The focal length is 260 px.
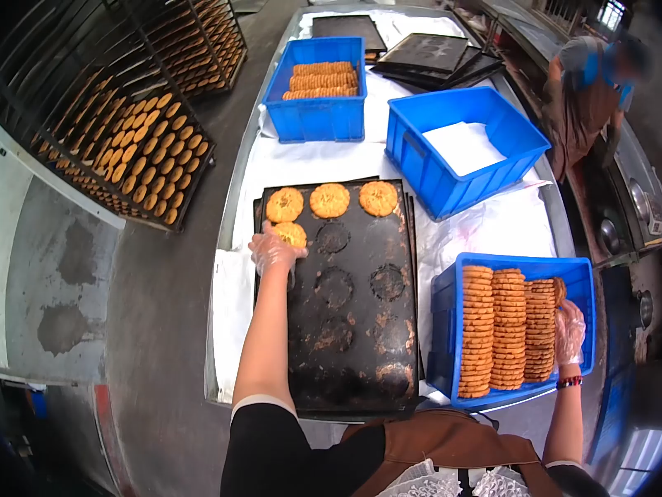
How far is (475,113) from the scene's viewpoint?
78.8cm

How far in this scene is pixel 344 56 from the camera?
952 mm

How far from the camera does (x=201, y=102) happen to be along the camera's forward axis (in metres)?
1.69

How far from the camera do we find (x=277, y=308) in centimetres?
45.6

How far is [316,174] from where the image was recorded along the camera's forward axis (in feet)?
2.78

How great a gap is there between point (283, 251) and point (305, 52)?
987 millimetres

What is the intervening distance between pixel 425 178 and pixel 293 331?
547mm

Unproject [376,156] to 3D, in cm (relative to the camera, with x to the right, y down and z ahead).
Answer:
(16.7, -33.8, 88.6)

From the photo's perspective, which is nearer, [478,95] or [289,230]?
[289,230]

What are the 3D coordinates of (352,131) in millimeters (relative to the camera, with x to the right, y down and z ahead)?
(79, -428, 864)

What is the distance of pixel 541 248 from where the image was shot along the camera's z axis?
0.70m

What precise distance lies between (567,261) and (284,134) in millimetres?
1045

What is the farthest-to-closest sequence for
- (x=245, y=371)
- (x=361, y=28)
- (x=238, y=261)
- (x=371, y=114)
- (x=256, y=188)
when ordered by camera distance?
1. (x=361, y=28)
2. (x=371, y=114)
3. (x=256, y=188)
4. (x=238, y=261)
5. (x=245, y=371)

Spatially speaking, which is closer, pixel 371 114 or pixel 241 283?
pixel 241 283

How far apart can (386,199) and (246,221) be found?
1.434 ft

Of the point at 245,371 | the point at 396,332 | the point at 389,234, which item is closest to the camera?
the point at 245,371

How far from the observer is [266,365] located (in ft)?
1.24

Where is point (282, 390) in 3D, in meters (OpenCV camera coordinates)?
(-0.081, 0.234, 0.367)

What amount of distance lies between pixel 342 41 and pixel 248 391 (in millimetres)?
1287

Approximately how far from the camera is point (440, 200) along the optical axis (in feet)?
2.19

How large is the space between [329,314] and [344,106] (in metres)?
0.64

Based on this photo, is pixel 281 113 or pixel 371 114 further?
pixel 371 114

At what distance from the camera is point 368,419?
549mm
